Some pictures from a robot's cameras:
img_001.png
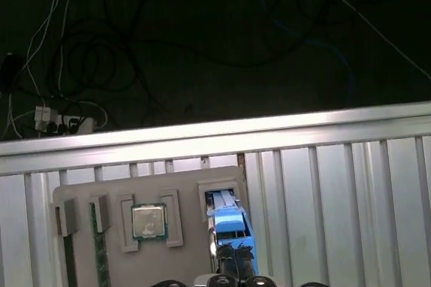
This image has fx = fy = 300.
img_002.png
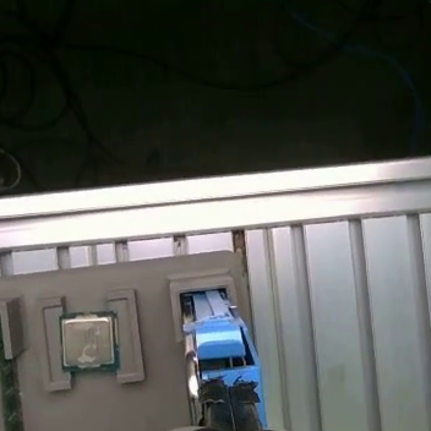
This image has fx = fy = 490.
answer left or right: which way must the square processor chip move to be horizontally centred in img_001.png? Right.
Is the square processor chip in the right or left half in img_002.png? Left.
